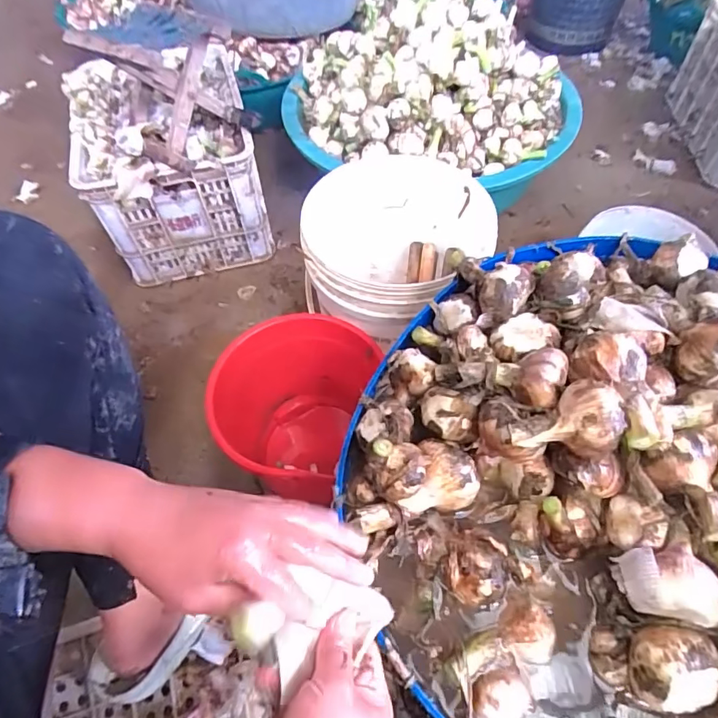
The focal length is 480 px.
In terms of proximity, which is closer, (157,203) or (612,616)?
(612,616)

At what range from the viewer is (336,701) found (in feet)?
0.842

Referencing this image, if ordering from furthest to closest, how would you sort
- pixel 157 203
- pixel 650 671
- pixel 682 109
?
pixel 682 109
pixel 157 203
pixel 650 671

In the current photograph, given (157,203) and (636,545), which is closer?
(636,545)

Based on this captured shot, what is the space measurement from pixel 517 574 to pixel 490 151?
97.4cm

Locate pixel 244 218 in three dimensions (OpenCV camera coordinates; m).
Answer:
(-0.270, -0.333, 1.153)

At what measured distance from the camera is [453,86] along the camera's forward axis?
107.3 centimetres

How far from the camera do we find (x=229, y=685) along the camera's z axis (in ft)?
1.630

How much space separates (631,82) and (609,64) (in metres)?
0.228

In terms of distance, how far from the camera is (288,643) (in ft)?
0.949

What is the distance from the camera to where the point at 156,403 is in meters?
1.053

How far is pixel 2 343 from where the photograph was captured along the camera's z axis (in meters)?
0.341

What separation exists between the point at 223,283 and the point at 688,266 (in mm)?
1014

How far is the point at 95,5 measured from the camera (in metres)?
1.840

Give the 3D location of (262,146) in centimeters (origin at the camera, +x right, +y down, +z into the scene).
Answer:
(-28.3, -62.9, 144.2)

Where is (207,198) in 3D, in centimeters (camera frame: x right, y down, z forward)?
(-33.8, -35.8, 108.9)

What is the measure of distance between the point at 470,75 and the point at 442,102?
0.253ft

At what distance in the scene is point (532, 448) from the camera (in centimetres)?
41.2

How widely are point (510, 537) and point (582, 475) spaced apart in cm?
8.8

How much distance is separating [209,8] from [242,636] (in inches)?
74.21

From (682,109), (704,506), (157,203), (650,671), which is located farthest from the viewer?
(682,109)

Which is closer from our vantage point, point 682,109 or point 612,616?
point 612,616

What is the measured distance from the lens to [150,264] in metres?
1.181
